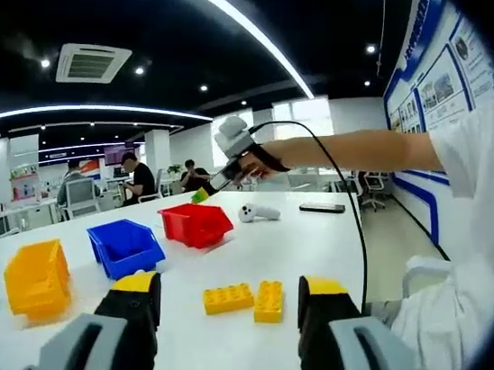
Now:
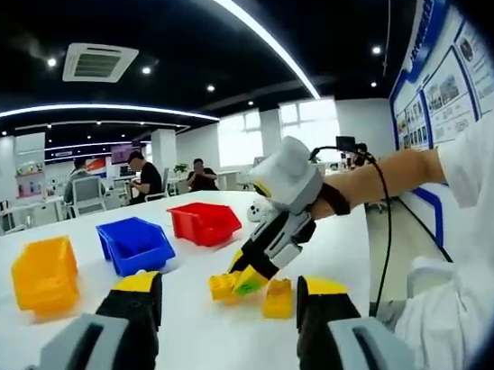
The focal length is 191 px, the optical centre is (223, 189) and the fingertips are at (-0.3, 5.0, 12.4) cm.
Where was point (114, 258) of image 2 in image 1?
[104, 261]
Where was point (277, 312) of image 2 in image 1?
[268, 316]
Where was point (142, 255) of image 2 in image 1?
[132, 257]
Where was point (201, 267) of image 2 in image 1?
[193, 269]
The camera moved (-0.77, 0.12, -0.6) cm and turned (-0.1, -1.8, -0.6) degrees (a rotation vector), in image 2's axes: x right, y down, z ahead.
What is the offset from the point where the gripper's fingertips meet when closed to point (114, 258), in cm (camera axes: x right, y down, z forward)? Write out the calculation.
In image 1: (104, 261)
Lens distortion: too large to triangulate
Depth by eye ~ 27.0 cm
Right of the camera ~ -18.3 cm
Down from the camera ~ 11.8 cm
From the fingertips = (right, down, depth) - fingertips = (-18.3, 11.8, 27.0) - (-0.3, 5.0, 12.4) = (-18.0, 6.8, 14.6) cm
Is that point where the fingertips would close? no
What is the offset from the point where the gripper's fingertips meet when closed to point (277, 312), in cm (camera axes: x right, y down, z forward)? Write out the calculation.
In image 1: (268, 316)
Lens distortion: too large to triangulate
Depth by eye ~ 18.3 cm
Right of the camera ~ 6.3 cm
Down from the camera ~ 14.5 cm
From the fingertips = (right, down, depth) - fingertips = (6.3, 14.5, 18.3) - (-0.3, 5.0, 12.4) = (6.6, 9.5, 5.9) cm
Is that point where the fingertips would close? no
